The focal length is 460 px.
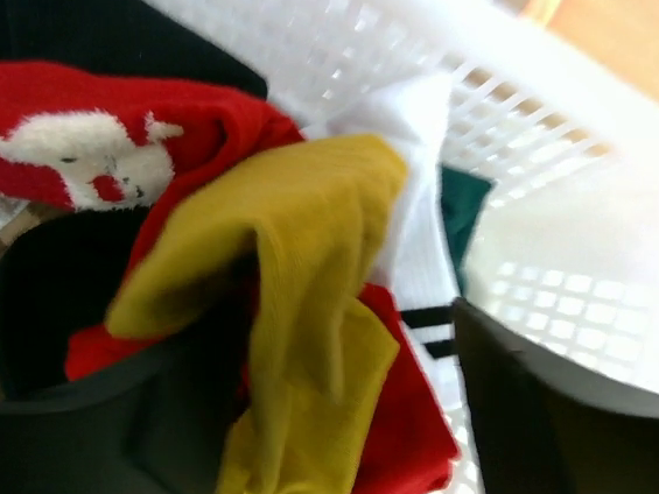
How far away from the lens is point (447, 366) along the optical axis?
0.638 ft

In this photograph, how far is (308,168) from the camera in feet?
0.360

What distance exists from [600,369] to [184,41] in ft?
0.649

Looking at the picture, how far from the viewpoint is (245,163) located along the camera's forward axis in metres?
0.115

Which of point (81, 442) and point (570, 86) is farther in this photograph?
point (570, 86)

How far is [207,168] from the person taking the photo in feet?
0.371

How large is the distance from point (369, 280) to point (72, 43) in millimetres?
134

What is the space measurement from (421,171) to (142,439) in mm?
121

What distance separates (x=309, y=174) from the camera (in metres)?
0.107

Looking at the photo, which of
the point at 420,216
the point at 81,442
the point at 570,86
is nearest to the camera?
the point at 81,442

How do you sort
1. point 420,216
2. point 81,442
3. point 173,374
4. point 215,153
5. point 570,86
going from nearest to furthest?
point 81,442
point 173,374
point 215,153
point 570,86
point 420,216

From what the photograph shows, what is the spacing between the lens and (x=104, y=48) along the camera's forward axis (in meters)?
0.162

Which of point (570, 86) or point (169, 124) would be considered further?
point (570, 86)

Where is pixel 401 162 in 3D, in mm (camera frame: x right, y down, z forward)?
(21, -24, 132)

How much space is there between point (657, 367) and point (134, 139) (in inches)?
6.86

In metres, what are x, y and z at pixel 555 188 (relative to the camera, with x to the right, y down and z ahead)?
(0.093, -0.024, 0.184)

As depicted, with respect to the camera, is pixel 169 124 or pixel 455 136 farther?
pixel 455 136

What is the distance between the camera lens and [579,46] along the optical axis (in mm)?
252

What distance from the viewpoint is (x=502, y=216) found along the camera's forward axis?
22.0 centimetres

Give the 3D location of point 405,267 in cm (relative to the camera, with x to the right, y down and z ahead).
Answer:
(2.9, 0.8, 17.4)

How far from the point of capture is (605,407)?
2.47 inches

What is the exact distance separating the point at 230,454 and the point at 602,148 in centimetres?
15.9
